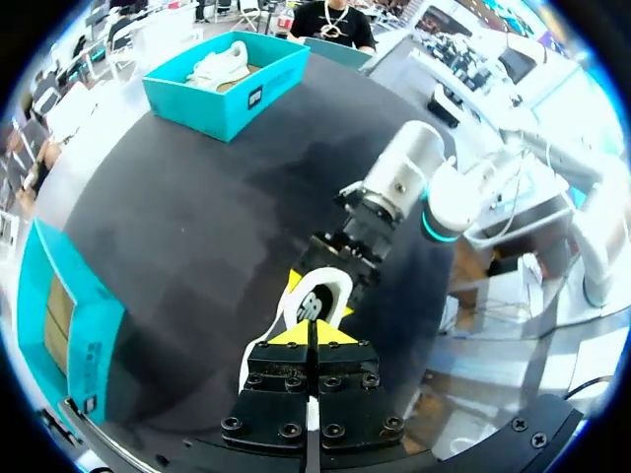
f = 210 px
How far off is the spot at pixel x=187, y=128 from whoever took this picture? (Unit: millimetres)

approx. 390 mm

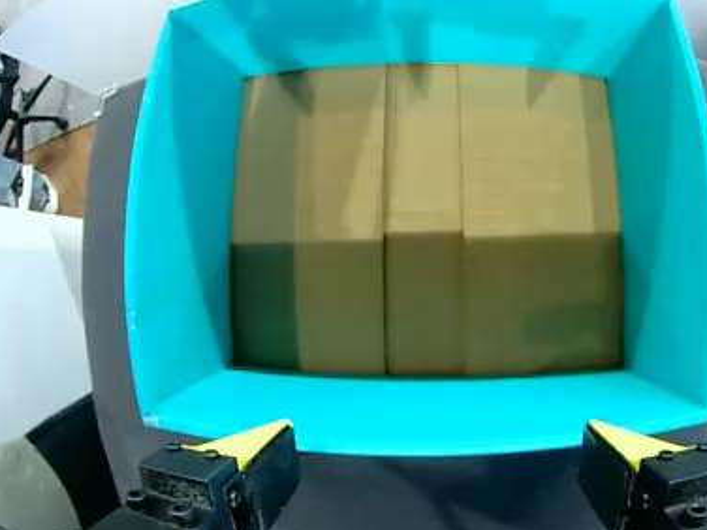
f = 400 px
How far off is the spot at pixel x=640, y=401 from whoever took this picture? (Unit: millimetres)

approx. 201 mm

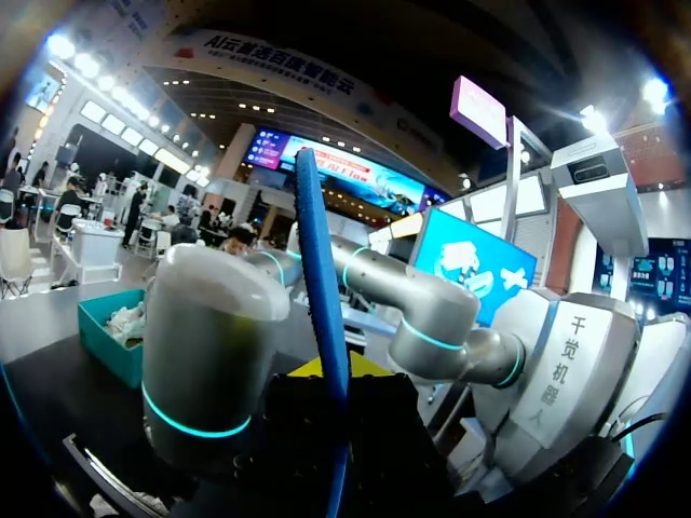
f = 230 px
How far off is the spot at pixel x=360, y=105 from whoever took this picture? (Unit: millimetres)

approx. 4796 mm

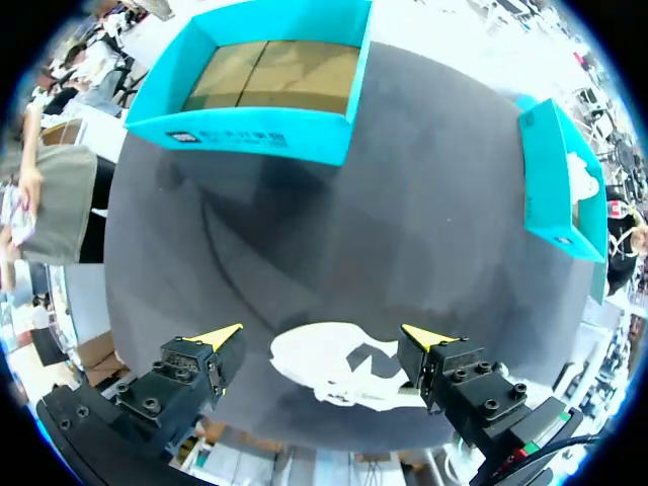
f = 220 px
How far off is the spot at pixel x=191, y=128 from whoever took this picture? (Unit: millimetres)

approx. 222 mm

